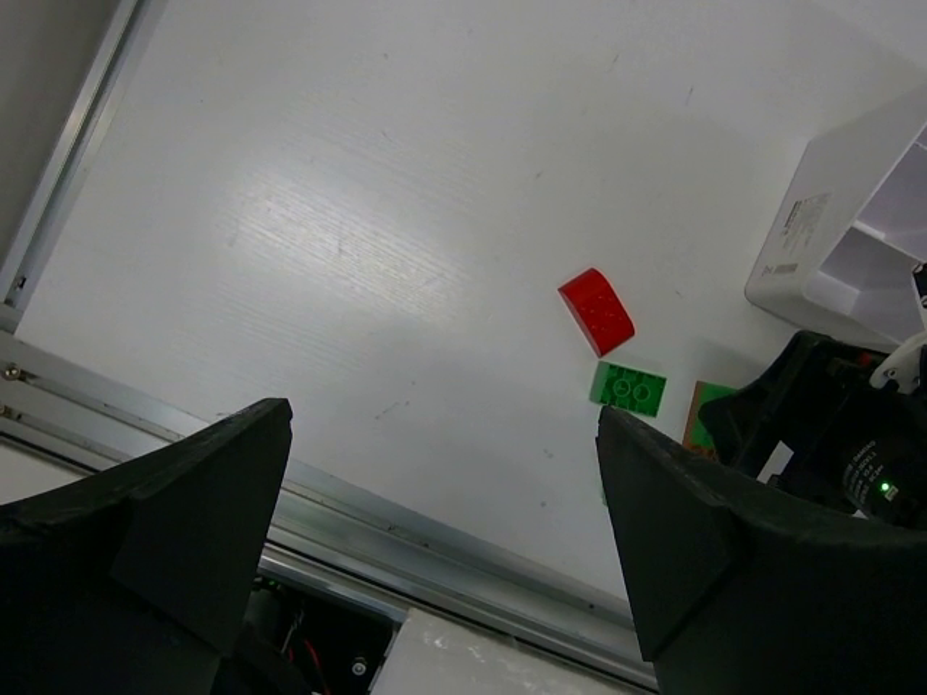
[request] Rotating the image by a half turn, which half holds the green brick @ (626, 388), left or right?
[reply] left
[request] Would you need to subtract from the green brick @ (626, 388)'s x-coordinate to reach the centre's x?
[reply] yes
